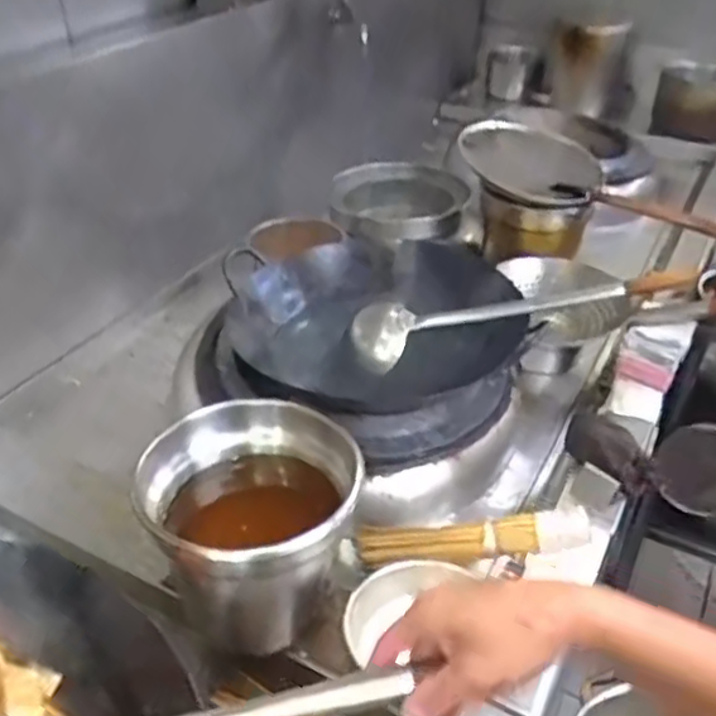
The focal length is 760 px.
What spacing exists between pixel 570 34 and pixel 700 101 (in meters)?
0.420

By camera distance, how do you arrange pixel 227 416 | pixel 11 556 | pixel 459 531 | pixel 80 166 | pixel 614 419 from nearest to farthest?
pixel 11 556
pixel 227 416
pixel 459 531
pixel 614 419
pixel 80 166

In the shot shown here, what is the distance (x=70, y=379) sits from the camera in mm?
1286

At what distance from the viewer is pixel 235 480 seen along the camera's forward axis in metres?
0.899

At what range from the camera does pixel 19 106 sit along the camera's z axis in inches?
47.87

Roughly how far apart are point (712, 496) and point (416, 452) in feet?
2.420

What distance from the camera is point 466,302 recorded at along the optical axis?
1.183 m

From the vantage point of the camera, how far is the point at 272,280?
122.5 centimetres

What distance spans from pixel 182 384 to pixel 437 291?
0.423m

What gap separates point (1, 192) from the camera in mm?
1195

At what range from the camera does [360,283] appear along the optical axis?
1.263 meters

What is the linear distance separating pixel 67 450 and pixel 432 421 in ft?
1.720

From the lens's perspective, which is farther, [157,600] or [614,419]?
[614,419]

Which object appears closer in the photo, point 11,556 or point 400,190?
point 11,556

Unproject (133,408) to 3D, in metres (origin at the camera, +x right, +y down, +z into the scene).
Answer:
(-0.372, 0.084, 1.257)

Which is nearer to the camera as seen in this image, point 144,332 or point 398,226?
point 144,332

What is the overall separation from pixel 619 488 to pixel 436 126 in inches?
73.99

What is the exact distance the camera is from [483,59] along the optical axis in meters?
2.479

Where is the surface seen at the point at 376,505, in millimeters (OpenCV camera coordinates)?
(25, 196, 1009)

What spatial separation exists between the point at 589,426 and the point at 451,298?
30.1cm

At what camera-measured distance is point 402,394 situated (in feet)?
3.553

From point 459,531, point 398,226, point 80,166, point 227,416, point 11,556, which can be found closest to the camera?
point 11,556

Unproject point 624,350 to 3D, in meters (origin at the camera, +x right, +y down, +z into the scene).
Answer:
(0.413, -0.012, 1.178)
